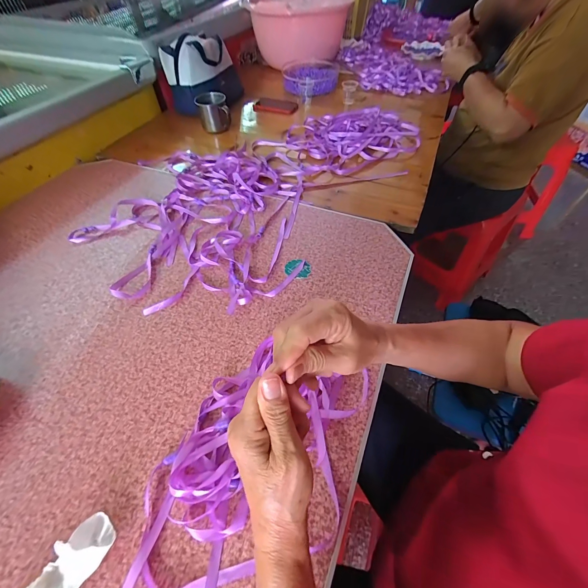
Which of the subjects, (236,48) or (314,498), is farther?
(236,48)

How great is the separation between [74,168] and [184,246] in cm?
43.8

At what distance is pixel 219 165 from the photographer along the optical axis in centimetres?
69.8

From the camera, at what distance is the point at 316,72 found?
1.057 metres

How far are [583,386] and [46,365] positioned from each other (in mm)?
602

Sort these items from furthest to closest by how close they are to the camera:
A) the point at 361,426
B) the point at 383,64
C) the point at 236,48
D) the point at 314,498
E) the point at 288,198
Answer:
1. the point at 236,48
2. the point at 383,64
3. the point at 288,198
4. the point at 361,426
5. the point at 314,498

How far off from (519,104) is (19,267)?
3.591 feet

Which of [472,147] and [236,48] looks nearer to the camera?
[472,147]

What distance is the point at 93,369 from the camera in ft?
1.308

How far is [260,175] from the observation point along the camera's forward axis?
2.187ft

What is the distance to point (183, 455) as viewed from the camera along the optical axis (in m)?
0.316

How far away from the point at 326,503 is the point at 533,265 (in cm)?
156.2

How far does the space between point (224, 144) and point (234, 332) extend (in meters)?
0.609

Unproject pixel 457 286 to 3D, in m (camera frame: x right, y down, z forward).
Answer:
(0.679, -0.029, 1.197)

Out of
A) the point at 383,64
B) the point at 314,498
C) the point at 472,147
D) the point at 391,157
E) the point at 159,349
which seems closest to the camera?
the point at 314,498

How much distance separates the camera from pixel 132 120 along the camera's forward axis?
0.887 m

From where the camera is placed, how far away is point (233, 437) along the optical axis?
0.707ft

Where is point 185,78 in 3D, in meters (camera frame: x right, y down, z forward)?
(-0.313, -0.619, 0.828)

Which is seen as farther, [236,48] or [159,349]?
[236,48]

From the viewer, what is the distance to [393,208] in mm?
594

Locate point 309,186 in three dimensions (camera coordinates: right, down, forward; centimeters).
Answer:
(3.5, -24.2, 64.9)

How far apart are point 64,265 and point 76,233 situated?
0.255 ft

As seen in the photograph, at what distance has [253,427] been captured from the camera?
216 mm
